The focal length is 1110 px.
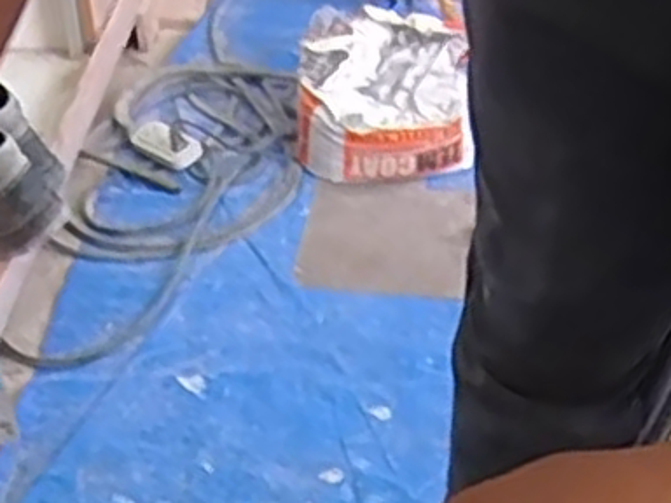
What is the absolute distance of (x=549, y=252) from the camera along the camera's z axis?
65.1 cm

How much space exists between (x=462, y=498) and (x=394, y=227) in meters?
1.271

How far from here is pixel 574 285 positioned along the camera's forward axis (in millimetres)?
663

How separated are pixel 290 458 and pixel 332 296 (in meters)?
0.274

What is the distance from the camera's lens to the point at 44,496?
115.5 cm

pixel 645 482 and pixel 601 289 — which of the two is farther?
pixel 601 289

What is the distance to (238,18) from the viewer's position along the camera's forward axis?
82.82 inches

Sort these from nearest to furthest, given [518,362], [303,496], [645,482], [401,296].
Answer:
[645,482]
[518,362]
[303,496]
[401,296]

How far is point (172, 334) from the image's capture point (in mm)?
1381

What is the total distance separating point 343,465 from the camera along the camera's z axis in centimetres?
120.7

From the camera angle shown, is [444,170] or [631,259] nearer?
[631,259]

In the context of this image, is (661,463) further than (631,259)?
No

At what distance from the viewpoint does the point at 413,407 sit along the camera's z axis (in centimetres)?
128.1

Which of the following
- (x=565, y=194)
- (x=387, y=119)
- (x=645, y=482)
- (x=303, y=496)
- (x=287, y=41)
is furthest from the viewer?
(x=287, y=41)

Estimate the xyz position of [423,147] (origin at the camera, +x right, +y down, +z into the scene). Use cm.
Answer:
(12.8, -15.1, 161.0)

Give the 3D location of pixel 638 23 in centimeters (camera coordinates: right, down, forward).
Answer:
(14.6, -11.0, 53.6)

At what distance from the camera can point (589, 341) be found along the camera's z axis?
0.707m

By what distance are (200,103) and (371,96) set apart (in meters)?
0.332

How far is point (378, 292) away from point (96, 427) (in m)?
0.408

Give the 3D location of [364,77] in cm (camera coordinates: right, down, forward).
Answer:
(4.3, -25.8, 164.4)

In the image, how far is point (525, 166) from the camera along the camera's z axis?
24.90 inches

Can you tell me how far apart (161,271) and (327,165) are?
32.2 centimetres

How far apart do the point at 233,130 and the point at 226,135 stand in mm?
20
